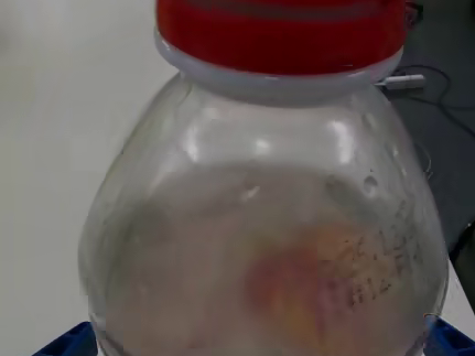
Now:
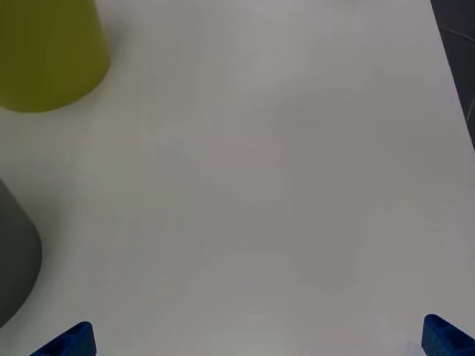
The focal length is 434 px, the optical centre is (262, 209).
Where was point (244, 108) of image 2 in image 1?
[115, 118]
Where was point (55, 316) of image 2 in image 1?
out of view
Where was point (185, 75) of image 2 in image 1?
[50, 86]
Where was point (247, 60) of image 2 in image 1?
[132, 75]
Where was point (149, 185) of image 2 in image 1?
out of view
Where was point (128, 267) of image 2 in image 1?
out of view
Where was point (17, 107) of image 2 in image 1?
out of view
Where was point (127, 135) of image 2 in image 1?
out of view
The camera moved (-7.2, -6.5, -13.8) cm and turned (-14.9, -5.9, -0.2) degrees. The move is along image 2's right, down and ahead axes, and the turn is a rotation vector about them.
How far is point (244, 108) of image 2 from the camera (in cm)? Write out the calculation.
Same point in image 1: (115, 118)
Lens distortion: small
Corrected for the turn = (115, 118) rotated by (14.9, 5.9, 0.2) degrees = (153, -5)
Parallax in y = -5 - 108 = -113 px
Pixels from centre = -5 - 209 = -214 px
Depth = (focal length * move down - pixels from centre * move ahead) / parallax = (434 * (-6.5) - (-214) * (-13.8)) / (-113) = (-2821 - 2953.2) / (-113) = -5774.2 / (-113) = 51.1 cm
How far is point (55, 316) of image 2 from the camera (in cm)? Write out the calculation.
Same point in image 1: out of view, so can't triangulate
Depth: about 38.1 cm
